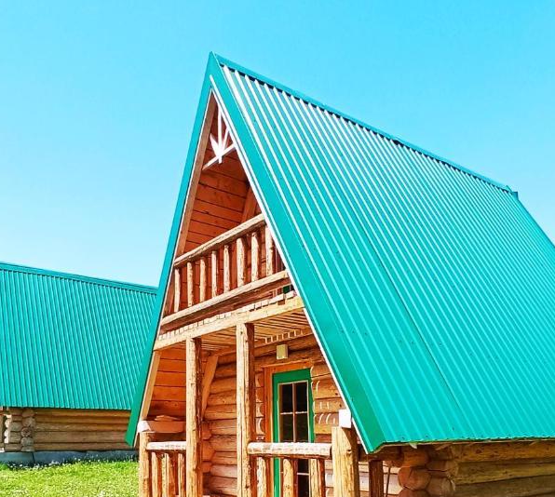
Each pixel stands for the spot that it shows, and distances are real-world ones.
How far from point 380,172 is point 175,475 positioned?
6.38 metres

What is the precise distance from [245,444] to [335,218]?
3343mm

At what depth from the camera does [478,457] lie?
26.7ft

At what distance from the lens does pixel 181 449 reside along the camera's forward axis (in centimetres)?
963

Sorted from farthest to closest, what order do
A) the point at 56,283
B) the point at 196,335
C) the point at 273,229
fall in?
the point at 56,283 > the point at 196,335 > the point at 273,229

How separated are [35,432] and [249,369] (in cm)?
1582

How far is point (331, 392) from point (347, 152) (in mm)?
4259

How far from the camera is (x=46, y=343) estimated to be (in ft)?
74.3

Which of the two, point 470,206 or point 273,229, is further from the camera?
point 470,206

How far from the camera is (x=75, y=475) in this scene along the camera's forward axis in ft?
58.7

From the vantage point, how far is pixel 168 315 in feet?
35.0

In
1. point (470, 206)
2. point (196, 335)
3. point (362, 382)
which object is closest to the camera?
point (362, 382)

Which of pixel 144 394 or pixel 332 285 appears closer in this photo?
pixel 332 285

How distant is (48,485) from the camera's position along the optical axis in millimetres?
15889

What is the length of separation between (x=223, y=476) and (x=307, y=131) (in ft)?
21.1

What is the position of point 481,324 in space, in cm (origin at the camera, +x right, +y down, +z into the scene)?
(308, 115, 942)

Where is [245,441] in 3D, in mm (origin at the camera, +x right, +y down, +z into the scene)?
(-426, 2551, 8011)

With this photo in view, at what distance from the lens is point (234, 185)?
10.9 metres

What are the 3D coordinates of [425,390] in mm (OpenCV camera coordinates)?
(1751, 1693, 7342)

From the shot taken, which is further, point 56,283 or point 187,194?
point 56,283

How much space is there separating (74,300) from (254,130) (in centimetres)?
1849

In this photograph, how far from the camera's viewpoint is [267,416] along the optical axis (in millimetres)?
10439

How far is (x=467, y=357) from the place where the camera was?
27.9 feet
